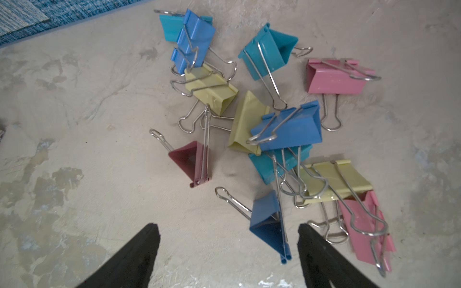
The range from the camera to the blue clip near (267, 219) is 11.8 cm.
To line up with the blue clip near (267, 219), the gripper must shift right.
